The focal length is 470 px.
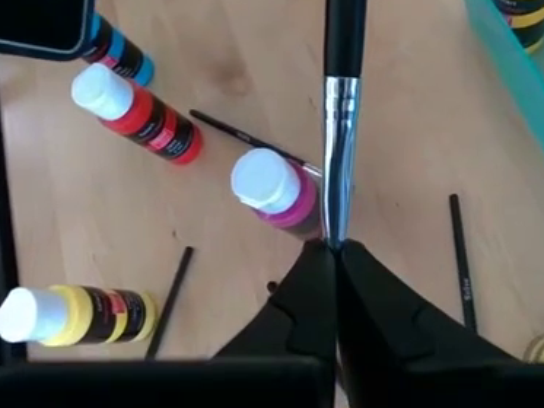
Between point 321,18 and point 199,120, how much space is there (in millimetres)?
118

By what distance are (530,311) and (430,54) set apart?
167mm

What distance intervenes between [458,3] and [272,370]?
32.7 centimetres

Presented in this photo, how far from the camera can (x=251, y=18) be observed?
361 mm

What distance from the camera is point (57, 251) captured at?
1.238ft

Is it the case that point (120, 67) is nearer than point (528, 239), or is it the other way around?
point (528, 239)

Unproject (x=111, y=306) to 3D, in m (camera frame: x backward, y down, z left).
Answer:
(-0.291, 0.061, 0.096)

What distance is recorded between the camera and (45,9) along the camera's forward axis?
0.142 metres

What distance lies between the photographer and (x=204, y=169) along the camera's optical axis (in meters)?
0.344

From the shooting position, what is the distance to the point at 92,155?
387 millimetres

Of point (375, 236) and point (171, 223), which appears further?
point (171, 223)

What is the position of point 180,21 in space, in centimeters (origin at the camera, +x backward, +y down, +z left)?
(-38.7, -15.1, 7.6)

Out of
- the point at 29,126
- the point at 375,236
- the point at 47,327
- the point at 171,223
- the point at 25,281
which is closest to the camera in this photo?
the point at 47,327

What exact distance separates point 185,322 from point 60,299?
0.288ft

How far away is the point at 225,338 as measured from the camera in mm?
309

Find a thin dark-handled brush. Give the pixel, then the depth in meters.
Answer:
(333,142), 0.095 meters

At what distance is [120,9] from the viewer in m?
0.416

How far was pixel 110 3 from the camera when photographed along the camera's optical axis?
423 millimetres
